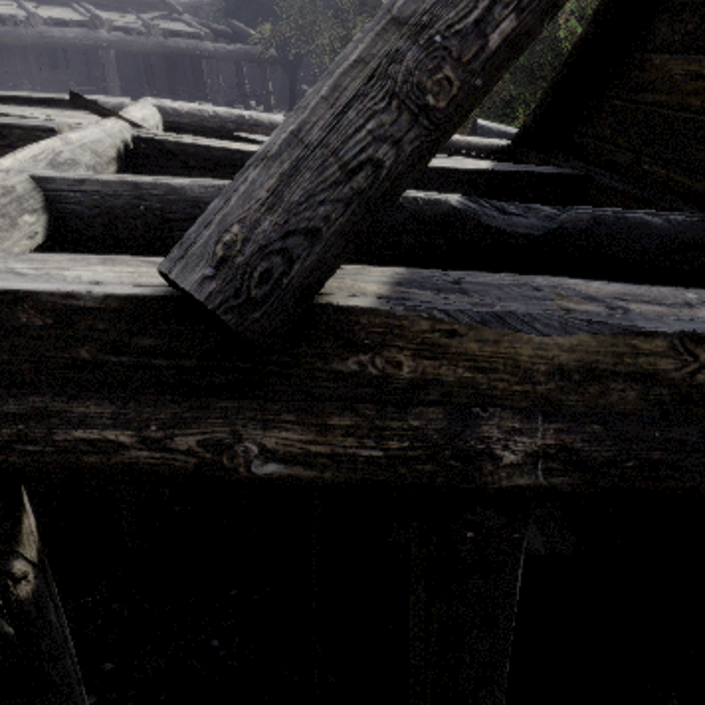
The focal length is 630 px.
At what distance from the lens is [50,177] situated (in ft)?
12.5

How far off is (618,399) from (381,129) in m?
1.36

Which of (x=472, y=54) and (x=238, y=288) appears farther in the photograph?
(x=472, y=54)

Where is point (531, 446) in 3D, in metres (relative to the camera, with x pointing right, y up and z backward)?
(0.72, -0.38, -2.48)

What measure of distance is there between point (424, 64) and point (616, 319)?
1133 mm

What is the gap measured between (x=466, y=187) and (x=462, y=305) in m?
3.99

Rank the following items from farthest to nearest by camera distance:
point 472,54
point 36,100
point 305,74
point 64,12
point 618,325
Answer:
point 305,74, point 64,12, point 36,100, point 618,325, point 472,54

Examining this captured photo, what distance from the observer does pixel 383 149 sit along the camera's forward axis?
7.13 ft

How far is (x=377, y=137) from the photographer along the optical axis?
7.07 feet

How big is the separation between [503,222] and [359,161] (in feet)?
6.72

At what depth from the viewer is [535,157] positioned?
7.49 meters

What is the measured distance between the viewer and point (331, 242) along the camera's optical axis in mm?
2159

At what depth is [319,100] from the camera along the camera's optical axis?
7.11ft

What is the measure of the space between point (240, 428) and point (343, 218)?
2.82 feet

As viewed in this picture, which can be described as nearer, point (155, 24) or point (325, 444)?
point (325, 444)

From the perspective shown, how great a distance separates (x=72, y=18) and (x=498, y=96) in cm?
1658

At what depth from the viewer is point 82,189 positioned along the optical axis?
3803 mm

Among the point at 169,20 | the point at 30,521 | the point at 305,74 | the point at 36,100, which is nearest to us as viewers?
the point at 30,521

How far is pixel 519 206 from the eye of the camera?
413 cm

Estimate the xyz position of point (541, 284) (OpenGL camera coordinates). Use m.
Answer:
(0.79, 0.27, -2.70)

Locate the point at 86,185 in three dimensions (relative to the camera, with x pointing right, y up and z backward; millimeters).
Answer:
(-1477, 893, -3812)

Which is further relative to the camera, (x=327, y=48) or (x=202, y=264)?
(x=327, y=48)

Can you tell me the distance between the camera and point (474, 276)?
273 cm
